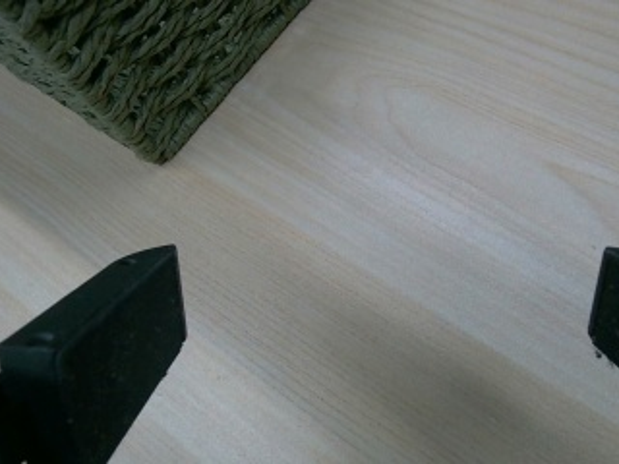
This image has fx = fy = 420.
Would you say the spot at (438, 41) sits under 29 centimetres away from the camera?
yes
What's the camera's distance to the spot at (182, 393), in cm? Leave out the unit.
14.1
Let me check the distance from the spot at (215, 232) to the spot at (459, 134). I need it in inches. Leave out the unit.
3.8
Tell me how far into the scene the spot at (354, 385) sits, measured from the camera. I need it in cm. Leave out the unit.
13.1
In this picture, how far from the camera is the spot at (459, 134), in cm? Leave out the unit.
15.2
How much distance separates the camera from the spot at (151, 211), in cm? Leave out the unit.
16.8
